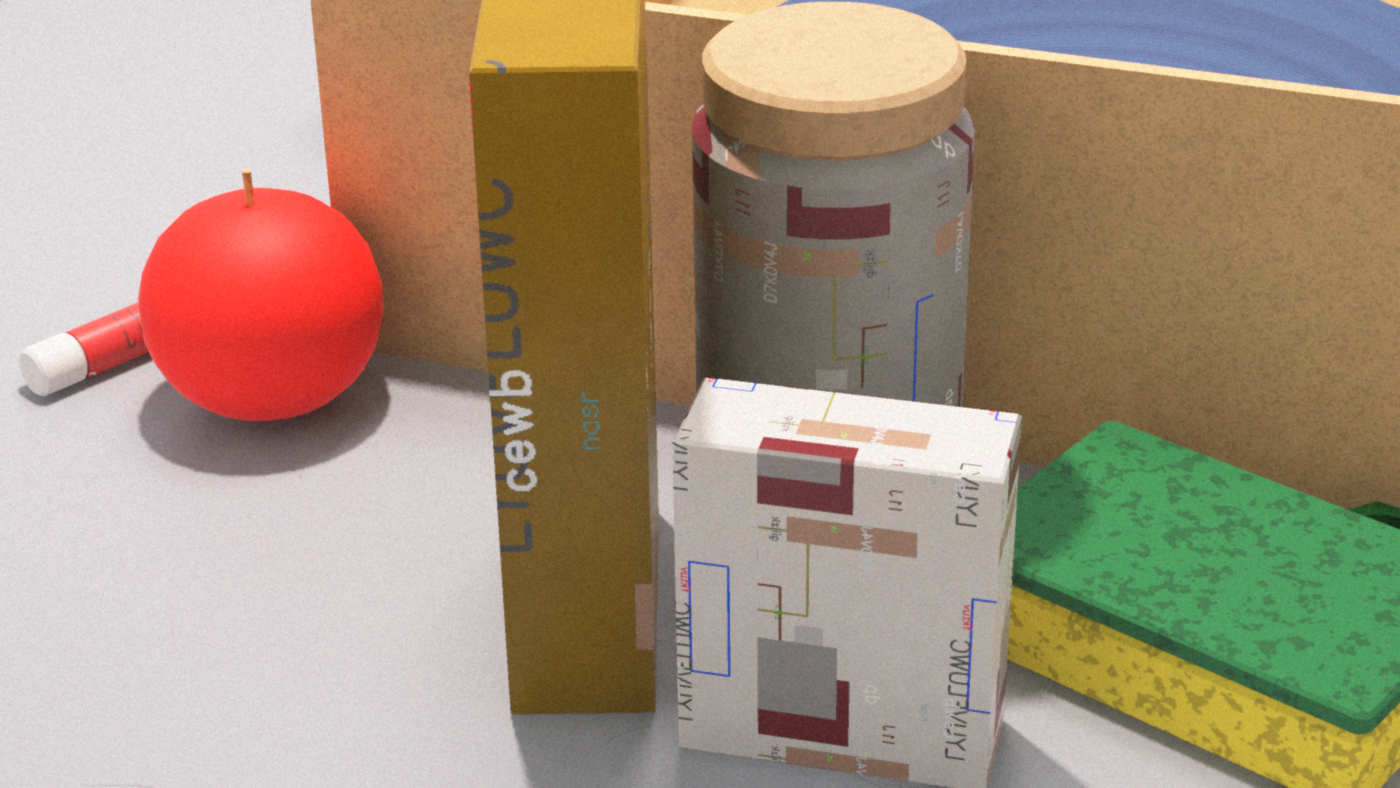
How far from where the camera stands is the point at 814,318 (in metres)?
0.61

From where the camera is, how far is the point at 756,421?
567 millimetres

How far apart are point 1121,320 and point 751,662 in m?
0.16

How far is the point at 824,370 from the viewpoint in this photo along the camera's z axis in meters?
0.62

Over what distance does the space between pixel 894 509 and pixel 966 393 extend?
153 mm

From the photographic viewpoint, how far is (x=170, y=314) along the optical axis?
0.70 meters

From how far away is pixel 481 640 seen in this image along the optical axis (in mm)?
643

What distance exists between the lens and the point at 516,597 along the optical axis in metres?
0.60

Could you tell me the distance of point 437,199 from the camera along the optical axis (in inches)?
28.78

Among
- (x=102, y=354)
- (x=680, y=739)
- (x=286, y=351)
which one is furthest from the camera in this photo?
(x=102, y=354)

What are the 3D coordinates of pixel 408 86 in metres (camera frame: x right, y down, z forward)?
(-0.081, -0.085, 0.715)

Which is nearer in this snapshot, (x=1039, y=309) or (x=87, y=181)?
(x=1039, y=309)

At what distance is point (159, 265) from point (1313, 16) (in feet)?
1.43

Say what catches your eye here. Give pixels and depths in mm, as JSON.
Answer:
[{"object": "jar", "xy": [833, 203], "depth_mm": 599}]

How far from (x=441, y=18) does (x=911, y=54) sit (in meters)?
0.15

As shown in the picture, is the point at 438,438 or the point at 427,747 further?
the point at 438,438

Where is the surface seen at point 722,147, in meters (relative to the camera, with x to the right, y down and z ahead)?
(0.005, -0.058, 0.611)

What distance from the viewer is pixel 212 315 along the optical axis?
0.69m
